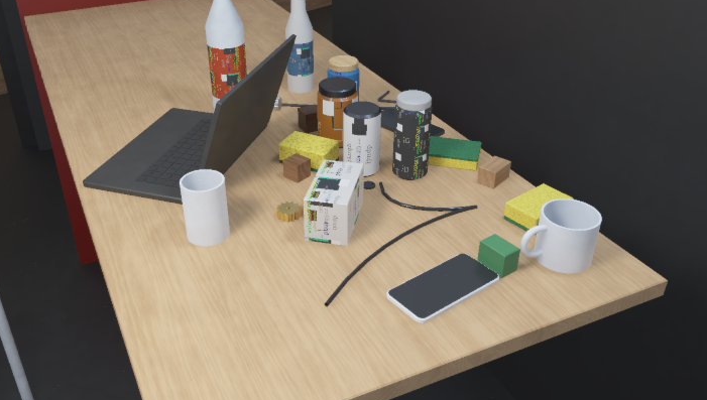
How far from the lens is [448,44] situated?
6.228ft

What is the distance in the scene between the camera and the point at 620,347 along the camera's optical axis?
1.573 metres

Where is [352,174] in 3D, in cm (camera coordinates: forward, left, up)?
(110.0, 0.2, 4.0)

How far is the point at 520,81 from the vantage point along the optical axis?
1663 millimetres

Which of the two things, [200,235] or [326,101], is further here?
[326,101]

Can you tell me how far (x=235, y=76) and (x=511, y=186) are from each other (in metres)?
0.594

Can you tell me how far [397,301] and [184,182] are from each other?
0.371 meters

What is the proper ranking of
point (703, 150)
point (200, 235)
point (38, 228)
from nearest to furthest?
point (200, 235)
point (703, 150)
point (38, 228)

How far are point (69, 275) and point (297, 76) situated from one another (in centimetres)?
140.1

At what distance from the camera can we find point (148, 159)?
1.267 metres

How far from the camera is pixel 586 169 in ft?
5.041

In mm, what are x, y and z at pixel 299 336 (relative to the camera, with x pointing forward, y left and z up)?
(897, 70, -176)

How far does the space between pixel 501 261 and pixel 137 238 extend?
0.554 metres

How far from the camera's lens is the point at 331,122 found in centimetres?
130.2

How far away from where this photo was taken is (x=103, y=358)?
2124 millimetres

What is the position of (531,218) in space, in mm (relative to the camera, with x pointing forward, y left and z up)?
(1086, -274, -28)

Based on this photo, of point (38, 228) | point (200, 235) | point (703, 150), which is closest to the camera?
point (200, 235)

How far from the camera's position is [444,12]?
187.9 centimetres

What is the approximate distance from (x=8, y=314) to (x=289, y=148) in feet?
5.039

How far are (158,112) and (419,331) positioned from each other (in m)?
0.833

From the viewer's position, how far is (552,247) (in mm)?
1005

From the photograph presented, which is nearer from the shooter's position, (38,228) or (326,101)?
(326,101)

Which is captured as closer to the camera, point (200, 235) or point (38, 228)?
point (200, 235)
